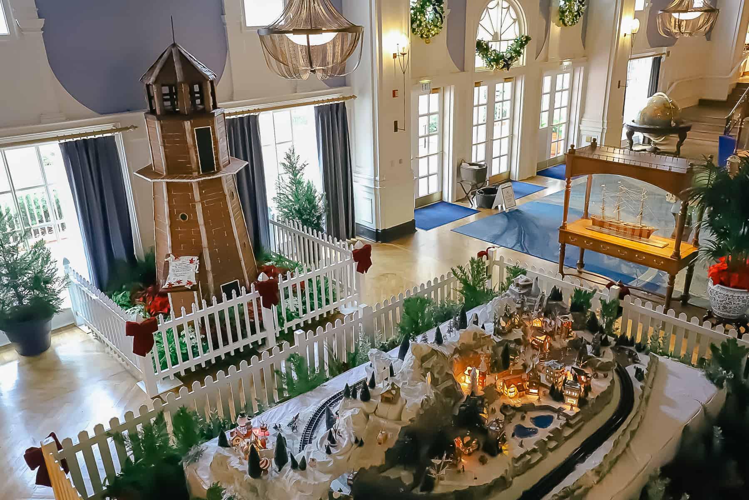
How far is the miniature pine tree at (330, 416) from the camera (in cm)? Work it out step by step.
Edge pixels: (329, 406), (329, 429)
Actual size ≈ 15.2 cm
Apparent size = 429 - 406 = 23 px
Focal length ≈ 550 px
Depth = focal length · actual size / apparent size = 550 · 15.2 / 23 = 363.5 cm
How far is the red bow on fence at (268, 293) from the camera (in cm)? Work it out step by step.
Edge pixels: (270, 278), (270, 308)
Actual size ≈ 31.1 cm
Apparent size = 308 - 278 = 30 px
Depth = focal length · actual size / apparent size = 550 · 31.1 / 30 = 570.2 cm
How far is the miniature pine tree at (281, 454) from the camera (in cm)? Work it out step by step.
Edge pixels: (279, 432), (280, 470)
Actual size ≈ 22.6 cm
Apparent size = √((280 - 279)² + (470 - 432)²) = 38 px
Depth = focal length · actual size / apparent size = 550 · 22.6 / 38 = 327.1 cm
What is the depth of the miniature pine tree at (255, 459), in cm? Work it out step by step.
Edge pixels: (253, 444), (254, 478)
Actual size ≈ 19.6 cm
Apparent size = √((254 - 253)² + (478 - 444)²) = 34 px
Depth = focal length · actual size / apparent size = 550 · 19.6 / 34 = 317.1 cm
